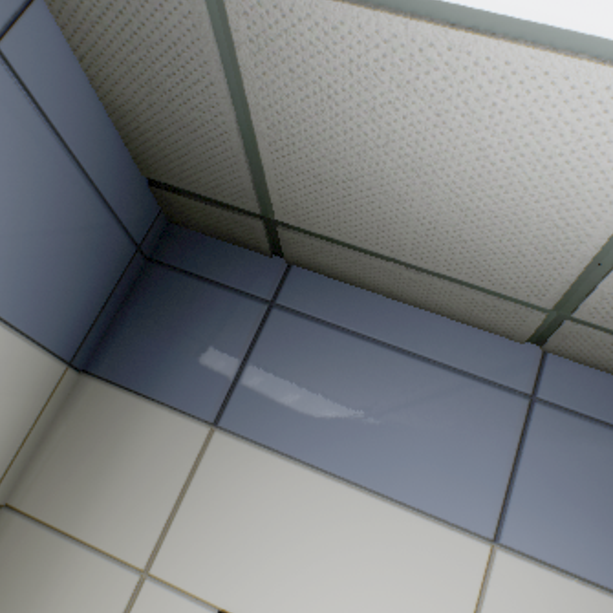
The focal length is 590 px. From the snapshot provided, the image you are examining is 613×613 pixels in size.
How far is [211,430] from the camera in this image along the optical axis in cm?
208

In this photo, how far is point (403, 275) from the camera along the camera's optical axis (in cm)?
200

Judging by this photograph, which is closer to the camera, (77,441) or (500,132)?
(500,132)

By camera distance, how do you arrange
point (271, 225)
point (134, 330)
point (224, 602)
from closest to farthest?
1. point (224, 602)
2. point (271, 225)
3. point (134, 330)

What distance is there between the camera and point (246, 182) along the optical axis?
6.08 feet

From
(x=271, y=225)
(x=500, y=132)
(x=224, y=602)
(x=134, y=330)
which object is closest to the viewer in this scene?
(x=500, y=132)

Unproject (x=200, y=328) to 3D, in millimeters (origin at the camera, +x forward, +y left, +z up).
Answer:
(2229, 399, -78)

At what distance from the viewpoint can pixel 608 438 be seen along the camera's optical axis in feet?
6.46

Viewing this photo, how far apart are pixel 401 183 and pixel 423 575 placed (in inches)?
47.7

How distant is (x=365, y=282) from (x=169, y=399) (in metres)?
0.83

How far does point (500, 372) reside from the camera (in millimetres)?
2080

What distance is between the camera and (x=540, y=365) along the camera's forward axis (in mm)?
2078

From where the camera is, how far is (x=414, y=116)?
1276 mm

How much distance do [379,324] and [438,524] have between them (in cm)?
71

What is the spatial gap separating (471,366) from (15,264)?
1513 millimetres

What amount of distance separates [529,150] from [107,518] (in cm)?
172

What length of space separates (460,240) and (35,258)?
1244mm

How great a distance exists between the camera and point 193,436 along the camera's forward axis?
2.08 meters

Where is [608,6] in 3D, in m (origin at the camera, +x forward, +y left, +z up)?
(0.88, -0.47, 0.47)

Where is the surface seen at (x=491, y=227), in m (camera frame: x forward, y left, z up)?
(1.54, -0.49, 0.21)

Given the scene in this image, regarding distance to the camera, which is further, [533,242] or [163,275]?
[163,275]

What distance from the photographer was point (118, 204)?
6.68ft

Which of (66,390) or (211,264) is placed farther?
(211,264)
